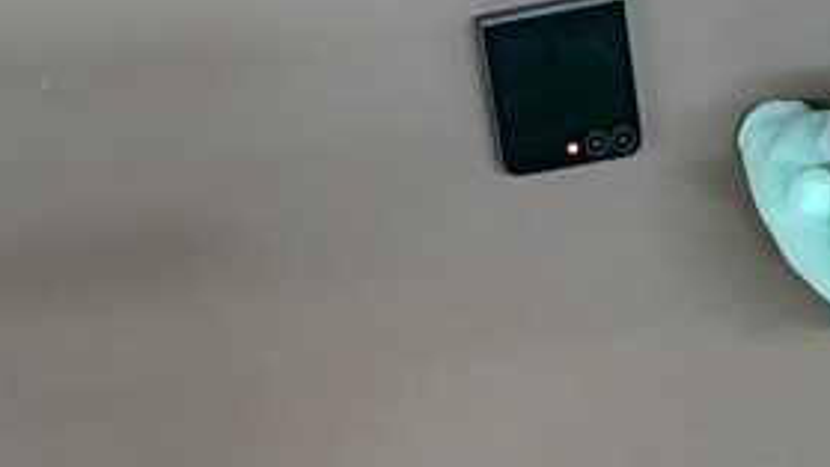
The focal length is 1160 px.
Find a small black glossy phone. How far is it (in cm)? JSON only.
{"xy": [560, 78], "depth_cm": 57.5}
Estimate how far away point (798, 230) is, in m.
0.52
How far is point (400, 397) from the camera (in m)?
0.63
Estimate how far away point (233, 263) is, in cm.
61.4
